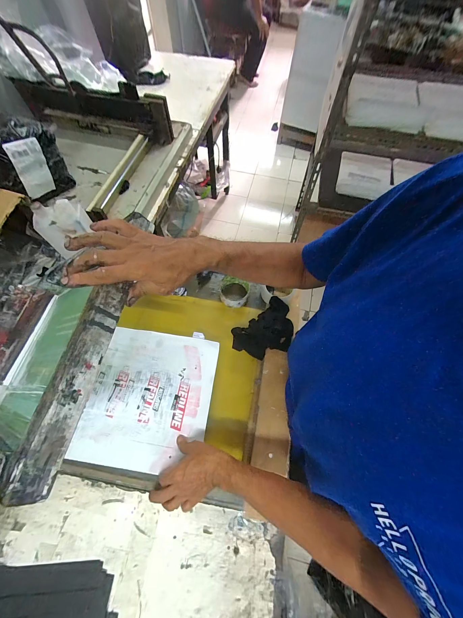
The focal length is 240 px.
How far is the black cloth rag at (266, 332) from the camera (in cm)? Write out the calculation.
Opposite edges: (233, 348), (287, 305)
Physical span ~ 17.6 cm
Apparent span = sqrt((287 - 233)**2 + (348 - 305)**2) = 69 px
Depth = focal length * physical span / apparent span = 240 * 17.6 / 69 = 61.2 cm
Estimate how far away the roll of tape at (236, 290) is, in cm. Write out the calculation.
Opposite edges: (233, 277), (234, 308)
Physical span ~ 8.4 cm
Apparent span = sqrt((234 - 233)**2 + (308 - 277)**2) = 31 px
Depth = focal length * physical span / apparent span = 240 * 8.4 / 31 = 65.0 cm
